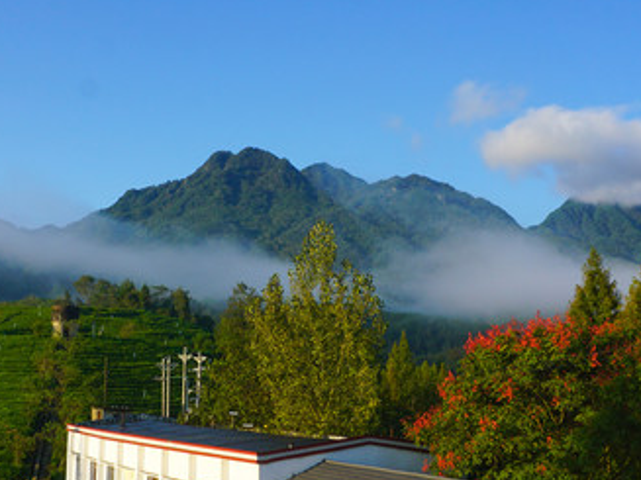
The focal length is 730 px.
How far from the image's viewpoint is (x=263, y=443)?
2999cm

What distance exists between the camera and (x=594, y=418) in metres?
25.0

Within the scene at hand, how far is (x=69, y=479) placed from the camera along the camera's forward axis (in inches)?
1602

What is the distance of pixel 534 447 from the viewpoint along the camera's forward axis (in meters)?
24.7

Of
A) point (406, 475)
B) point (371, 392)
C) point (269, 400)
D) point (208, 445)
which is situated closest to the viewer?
point (406, 475)

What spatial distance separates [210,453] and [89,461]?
47.8 ft

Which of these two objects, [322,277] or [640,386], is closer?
[640,386]

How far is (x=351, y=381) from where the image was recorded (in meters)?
37.1

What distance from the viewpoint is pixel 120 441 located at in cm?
3462

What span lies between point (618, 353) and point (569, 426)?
3.09 m

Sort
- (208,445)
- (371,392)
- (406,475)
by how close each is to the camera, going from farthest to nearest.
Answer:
(371,392) → (208,445) → (406,475)

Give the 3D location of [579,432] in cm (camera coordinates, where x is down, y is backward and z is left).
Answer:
(625, -2451, -830)

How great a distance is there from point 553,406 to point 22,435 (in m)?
49.8

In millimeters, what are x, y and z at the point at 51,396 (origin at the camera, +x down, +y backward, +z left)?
(15507, -69024, 26552)

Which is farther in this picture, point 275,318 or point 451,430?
point 275,318

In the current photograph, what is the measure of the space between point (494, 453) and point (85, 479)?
78.9 feet

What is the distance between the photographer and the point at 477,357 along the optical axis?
26.8 metres

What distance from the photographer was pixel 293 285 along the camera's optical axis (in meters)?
39.3

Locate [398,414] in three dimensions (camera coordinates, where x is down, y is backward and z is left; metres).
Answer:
(15.99, -67.30, -7.01)

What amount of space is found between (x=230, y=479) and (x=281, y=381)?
12.1 m

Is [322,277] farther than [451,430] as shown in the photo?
Yes

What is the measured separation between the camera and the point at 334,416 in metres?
36.6

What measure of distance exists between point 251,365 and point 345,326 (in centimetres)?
2108
